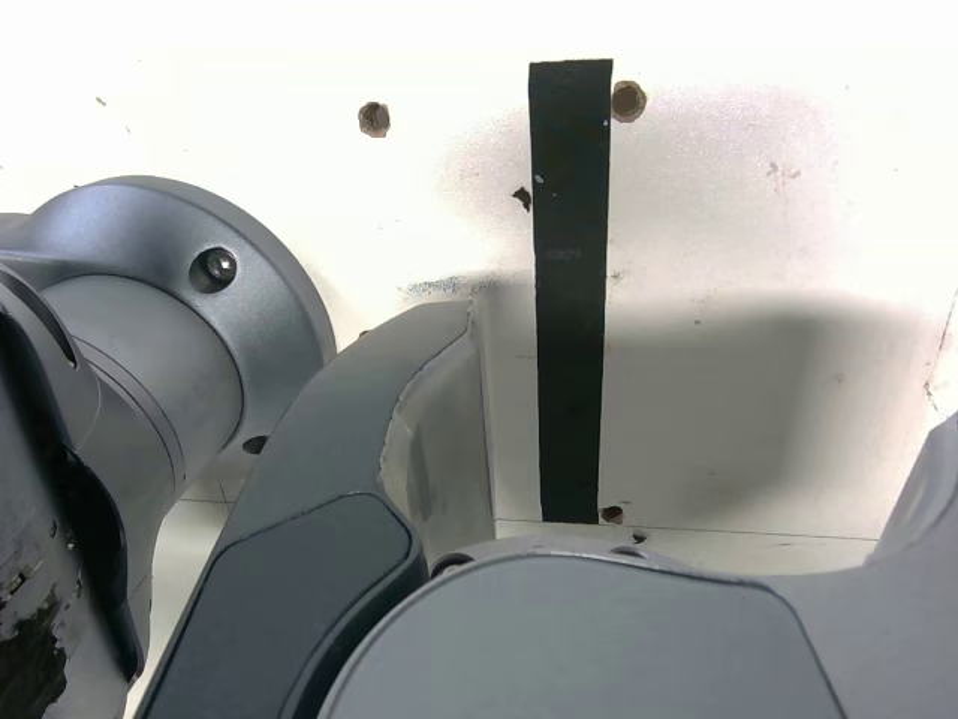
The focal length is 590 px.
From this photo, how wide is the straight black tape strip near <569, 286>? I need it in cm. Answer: 2.0 centimeters
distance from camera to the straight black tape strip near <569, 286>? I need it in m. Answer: 0.168 meters
